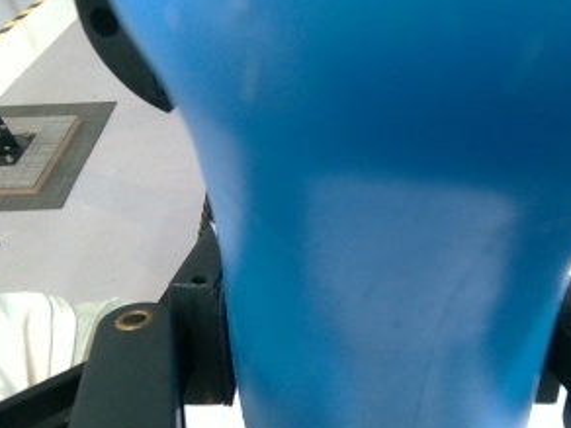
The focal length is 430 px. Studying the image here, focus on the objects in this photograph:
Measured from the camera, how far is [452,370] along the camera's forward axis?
0.062 meters

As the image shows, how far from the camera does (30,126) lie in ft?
5.540

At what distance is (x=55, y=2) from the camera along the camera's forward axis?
101.73 inches

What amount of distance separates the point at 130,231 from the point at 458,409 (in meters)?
1.296

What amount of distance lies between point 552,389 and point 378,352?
0.043 m

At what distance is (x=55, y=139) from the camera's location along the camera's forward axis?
1614 millimetres

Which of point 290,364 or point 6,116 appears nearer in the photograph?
point 290,364

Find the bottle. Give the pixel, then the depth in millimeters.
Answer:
(411, 131), 42 millimeters

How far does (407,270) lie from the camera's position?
2.05 inches

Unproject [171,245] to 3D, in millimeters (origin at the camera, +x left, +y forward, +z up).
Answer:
(320, 1221, -89)

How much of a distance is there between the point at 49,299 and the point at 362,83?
1.503 ft

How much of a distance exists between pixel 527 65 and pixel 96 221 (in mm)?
1398

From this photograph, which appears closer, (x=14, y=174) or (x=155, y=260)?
(x=155, y=260)

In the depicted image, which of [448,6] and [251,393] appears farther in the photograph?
[251,393]

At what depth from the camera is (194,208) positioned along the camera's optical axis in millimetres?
1313

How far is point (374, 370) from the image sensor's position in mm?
62

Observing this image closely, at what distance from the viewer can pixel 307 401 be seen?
0.069 metres

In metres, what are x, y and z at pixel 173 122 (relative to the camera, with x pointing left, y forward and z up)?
(0.422, 1.642, 0.347)
